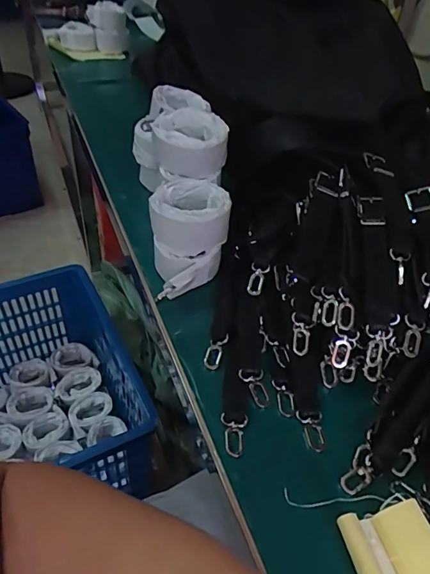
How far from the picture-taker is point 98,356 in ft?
3.739

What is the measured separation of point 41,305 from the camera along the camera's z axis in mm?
1063

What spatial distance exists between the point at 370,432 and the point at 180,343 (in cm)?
21.8

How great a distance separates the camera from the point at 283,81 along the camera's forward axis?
706 mm

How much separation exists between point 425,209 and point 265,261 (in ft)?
0.739

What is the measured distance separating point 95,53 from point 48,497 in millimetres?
1198

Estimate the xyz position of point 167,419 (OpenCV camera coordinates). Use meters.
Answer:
(-0.116, 0.323, 1.092)

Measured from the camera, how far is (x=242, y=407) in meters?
0.456

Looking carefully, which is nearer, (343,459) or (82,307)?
(343,459)

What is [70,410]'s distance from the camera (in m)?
1.064

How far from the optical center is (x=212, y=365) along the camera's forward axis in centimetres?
48.6

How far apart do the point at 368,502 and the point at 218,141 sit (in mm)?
444

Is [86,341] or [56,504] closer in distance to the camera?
[56,504]

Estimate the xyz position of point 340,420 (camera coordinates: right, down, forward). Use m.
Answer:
(0.125, 0.133, 0.446)

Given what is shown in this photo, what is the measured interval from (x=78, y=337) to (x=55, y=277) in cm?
19.8

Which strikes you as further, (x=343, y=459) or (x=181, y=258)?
(x=181, y=258)

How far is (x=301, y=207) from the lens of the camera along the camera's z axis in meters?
0.560

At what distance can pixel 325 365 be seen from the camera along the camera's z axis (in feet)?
1.568

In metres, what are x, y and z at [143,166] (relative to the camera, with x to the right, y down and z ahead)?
(-0.111, -0.188, 0.699)

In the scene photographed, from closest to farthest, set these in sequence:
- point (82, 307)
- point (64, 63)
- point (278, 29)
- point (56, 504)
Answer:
1. point (56, 504)
2. point (278, 29)
3. point (82, 307)
4. point (64, 63)

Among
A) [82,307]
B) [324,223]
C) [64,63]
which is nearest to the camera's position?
[324,223]

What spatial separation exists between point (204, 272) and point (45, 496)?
0.320m

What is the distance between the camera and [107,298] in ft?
3.947
